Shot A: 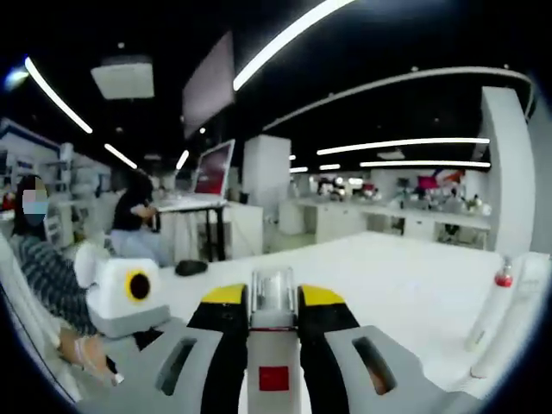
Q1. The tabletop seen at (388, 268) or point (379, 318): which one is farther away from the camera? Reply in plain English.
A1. Out of the tabletop seen at (388, 268) and point (379, 318), the one further from the camera is the tabletop seen at (388, 268).

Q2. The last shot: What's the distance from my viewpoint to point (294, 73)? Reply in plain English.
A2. Point (294, 73) sits 228.5cm from the camera.

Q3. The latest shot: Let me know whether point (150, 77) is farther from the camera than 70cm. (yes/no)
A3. Yes

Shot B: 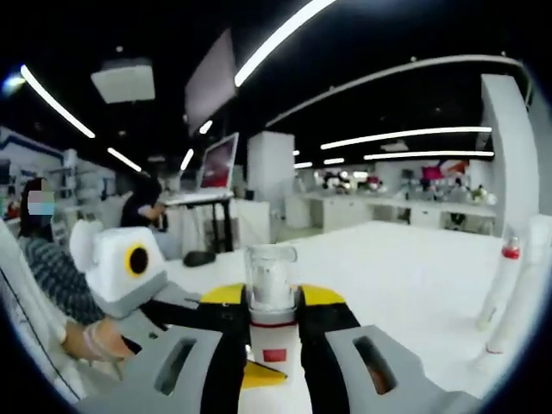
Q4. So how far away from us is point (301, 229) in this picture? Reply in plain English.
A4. The image puts point (301, 229) at a depth of 373.5cm.

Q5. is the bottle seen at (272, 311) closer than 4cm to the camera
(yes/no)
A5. No

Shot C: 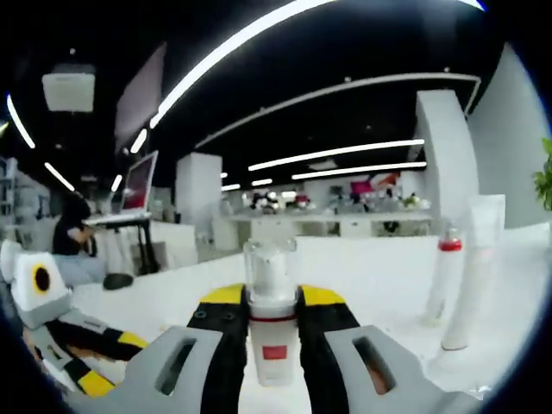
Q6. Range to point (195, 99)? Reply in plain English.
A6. Point (195, 99) is at a depth of 260.0cm.

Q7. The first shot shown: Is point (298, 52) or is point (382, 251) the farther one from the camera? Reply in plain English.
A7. In terms of distance to the camera, between point (298, 52) and point (382, 251) the larger belongs to point (298, 52).

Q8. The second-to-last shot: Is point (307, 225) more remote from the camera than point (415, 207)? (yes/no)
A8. Yes

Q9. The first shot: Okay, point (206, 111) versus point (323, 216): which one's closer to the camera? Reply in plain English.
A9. Comparing point (206, 111) with point (323, 216), the nearer to the camera is point (206, 111).

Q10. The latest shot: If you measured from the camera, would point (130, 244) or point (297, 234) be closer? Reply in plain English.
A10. Between point (130, 244) and point (297, 234), the one that comes first in depth is point (130, 244).

